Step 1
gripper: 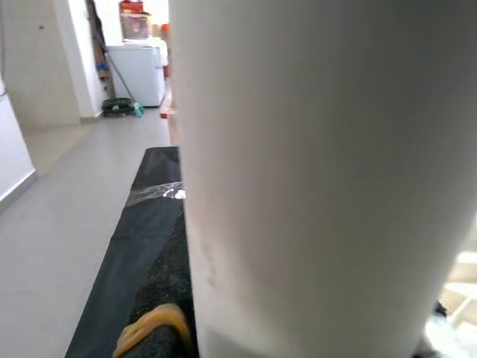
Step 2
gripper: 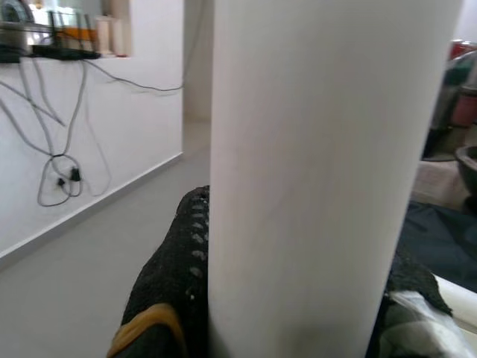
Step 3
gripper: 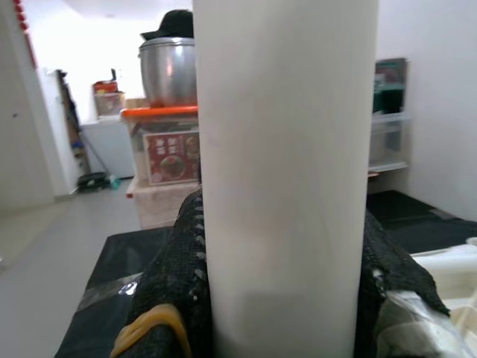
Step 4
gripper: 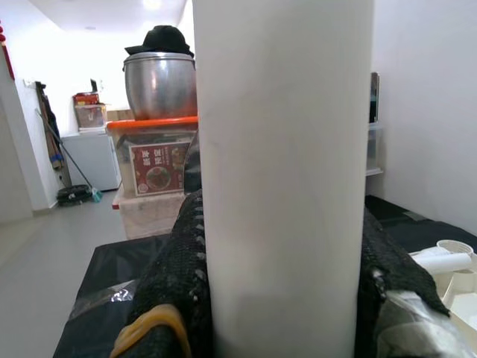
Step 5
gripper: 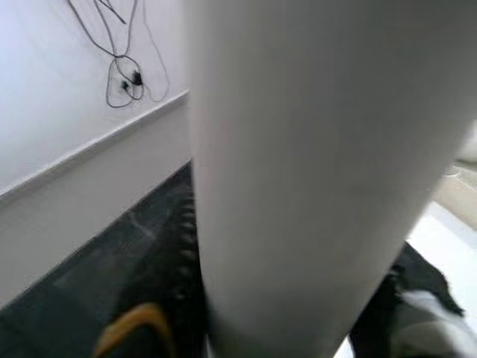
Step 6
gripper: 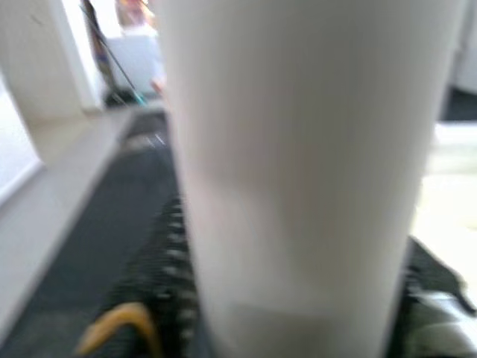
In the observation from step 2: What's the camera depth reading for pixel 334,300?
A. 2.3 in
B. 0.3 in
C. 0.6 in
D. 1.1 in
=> A
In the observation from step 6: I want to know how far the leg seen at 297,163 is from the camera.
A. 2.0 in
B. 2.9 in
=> A
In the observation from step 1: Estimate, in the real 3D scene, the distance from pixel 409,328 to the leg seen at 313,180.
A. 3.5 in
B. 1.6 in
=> B
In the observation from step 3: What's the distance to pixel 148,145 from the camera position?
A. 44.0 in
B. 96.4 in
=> A
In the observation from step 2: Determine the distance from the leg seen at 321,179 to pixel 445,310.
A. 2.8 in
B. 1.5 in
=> B
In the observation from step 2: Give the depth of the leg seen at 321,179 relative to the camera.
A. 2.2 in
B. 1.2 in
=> A
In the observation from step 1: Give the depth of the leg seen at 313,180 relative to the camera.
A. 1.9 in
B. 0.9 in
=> A
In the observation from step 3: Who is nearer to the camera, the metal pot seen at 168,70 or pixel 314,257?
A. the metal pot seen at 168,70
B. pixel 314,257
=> B
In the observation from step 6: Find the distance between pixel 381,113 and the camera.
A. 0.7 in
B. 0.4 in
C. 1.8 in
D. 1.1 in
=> C
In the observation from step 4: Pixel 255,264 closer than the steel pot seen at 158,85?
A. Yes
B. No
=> A
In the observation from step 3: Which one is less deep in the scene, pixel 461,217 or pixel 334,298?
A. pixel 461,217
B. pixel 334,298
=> B
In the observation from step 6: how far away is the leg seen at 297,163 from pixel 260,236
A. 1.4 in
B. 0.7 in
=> B
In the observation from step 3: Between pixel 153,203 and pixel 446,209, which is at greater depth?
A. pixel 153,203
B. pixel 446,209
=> A
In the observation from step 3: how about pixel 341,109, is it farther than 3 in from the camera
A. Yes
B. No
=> B
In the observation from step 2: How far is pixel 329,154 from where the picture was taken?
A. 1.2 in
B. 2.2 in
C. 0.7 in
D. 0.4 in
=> B
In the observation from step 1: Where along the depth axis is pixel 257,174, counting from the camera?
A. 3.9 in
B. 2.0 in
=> B
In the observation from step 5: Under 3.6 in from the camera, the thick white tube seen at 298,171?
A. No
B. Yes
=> B
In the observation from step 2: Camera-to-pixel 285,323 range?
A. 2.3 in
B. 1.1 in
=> A
